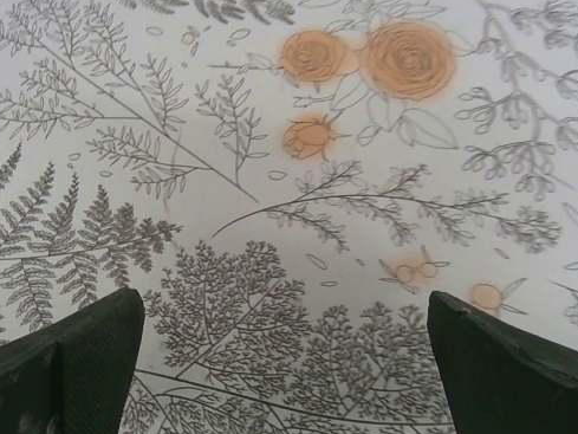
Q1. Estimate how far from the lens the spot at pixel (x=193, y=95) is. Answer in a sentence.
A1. Measured from the camera, the spot at pixel (x=193, y=95) is 205 millimeters away.

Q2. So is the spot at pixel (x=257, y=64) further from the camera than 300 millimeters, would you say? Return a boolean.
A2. False

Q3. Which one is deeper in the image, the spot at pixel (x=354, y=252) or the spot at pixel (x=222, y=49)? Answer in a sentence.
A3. Measured from the camera, the farther of the spot at pixel (x=222, y=49) and the spot at pixel (x=354, y=252) is the spot at pixel (x=222, y=49).

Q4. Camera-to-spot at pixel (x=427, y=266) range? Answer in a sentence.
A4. The range from the camera to the spot at pixel (x=427, y=266) is 176 millimeters.

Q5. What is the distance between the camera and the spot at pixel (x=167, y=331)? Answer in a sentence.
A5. The distance from the camera to the spot at pixel (x=167, y=331) is 173 millimeters.

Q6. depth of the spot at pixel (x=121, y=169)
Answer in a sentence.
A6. The camera depth at the spot at pixel (x=121, y=169) is 195 millimeters.

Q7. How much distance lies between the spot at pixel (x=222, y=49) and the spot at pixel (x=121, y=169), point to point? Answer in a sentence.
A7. The estimated distance from the spot at pixel (x=121, y=169) to the spot at pixel (x=222, y=49) is 71 millimeters.

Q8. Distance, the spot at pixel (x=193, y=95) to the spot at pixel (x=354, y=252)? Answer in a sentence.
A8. The estimated distance from the spot at pixel (x=354, y=252) to the spot at pixel (x=193, y=95) is 98 millimeters.

